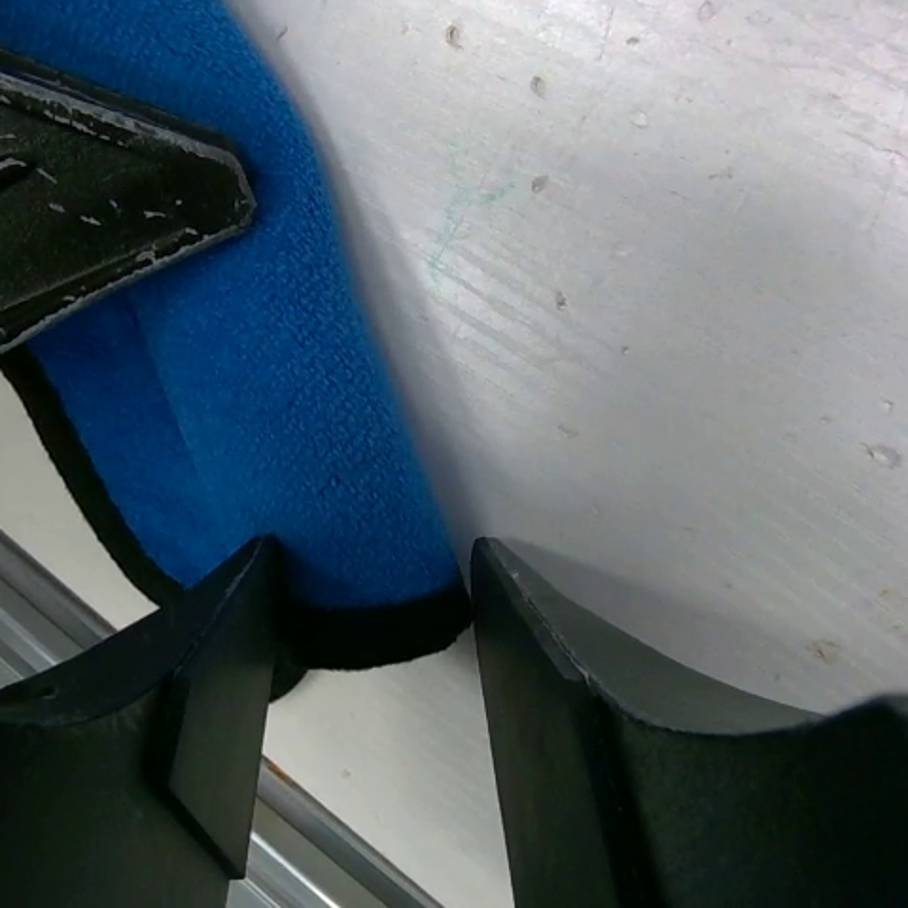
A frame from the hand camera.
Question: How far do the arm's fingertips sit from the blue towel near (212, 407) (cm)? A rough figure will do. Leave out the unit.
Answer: 4

